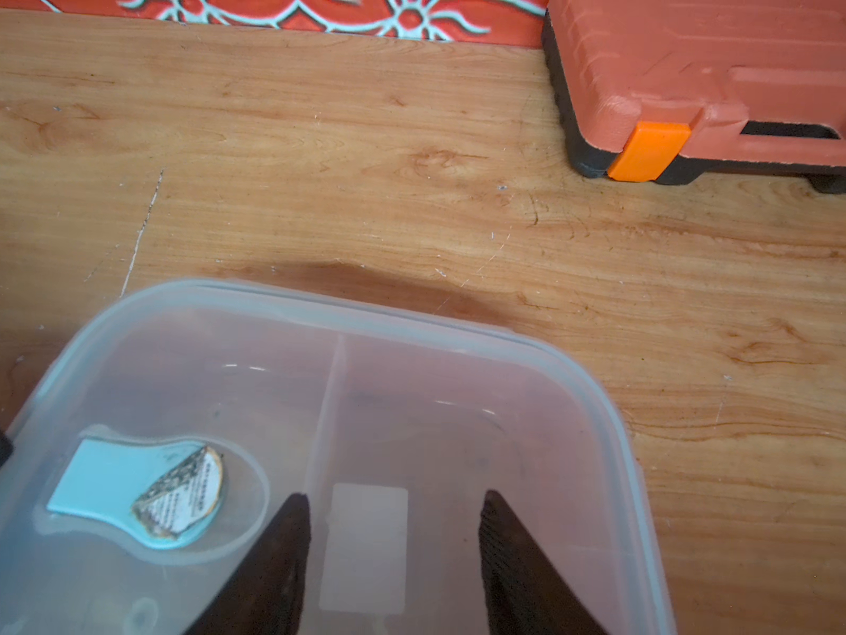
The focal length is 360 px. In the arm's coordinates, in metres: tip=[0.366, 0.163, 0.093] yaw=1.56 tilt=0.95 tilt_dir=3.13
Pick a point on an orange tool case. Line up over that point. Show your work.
Orange tool case: at (772, 87)
Spot straight below the gripper: (395, 512)
Offset right in the image ≈ 0.243 m
Offset up in the image ≈ 0.232 m
Image right, in the arm's axes = (cos(yaw), sin(yaw)) = (cos(1.56), sin(1.56)) = (0.011, 1.000)
Image up, in the arm's axes = (-sin(yaw), cos(yaw)) = (-1.000, 0.011)
Move = offset right × image right + offset up × image up = 0.243 × (0.011, 1.000) + 0.232 × (-1.000, 0.011) = (-0.229, 0.246) m
New position = tip + move = (0.366, 0.163) + (-0.229, 0.246) = (0.137, 0.409) m
Distance to move = √((-0.229)² + 0.246²) = 0.336 m
Lined up before the move (within 0.02 m)? 0.336 ≥ 0.02, so no
